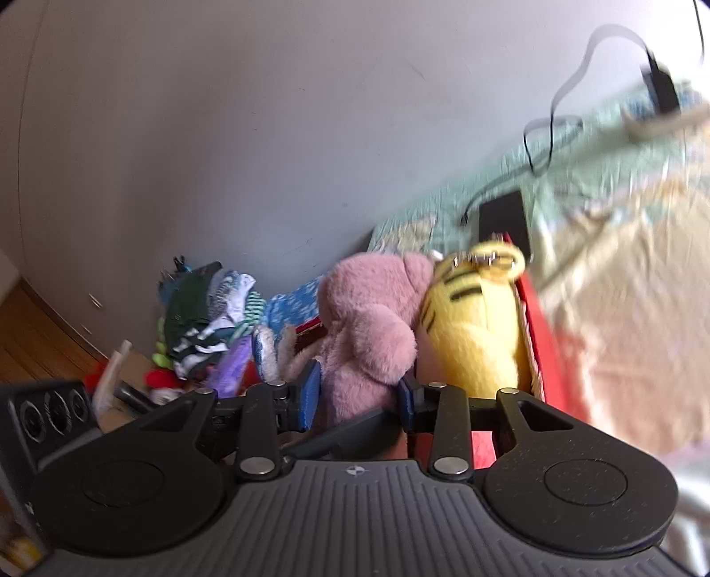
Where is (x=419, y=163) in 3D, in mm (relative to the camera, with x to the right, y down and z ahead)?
(117, -243, 600)

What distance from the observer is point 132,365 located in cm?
96.2

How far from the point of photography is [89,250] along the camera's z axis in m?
1.01

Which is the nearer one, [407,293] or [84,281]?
[407,293]

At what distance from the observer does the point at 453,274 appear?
0.17 metres

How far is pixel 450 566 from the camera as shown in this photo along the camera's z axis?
33 mm

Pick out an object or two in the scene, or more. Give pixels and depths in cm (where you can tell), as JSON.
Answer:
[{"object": "yellow striped tiger plush", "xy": [474, 320], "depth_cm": 14.9}, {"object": "pink teddy bear", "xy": [368, 324], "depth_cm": 13.3}, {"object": "red box", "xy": [543, 346]}]

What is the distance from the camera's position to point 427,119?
0.54m

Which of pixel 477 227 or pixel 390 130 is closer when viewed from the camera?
pixel 477 227

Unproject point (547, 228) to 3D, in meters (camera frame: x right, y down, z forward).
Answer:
(0.234, -0.076, 0.358)

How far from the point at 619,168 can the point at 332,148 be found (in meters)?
0.51

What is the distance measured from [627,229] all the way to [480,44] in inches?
15.19

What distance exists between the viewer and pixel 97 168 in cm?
73.5

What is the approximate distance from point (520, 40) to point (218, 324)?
831 mm

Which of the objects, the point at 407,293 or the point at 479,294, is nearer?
the point at 479,294

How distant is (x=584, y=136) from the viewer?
0.41 meters

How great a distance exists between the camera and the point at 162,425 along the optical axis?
69 millimetres
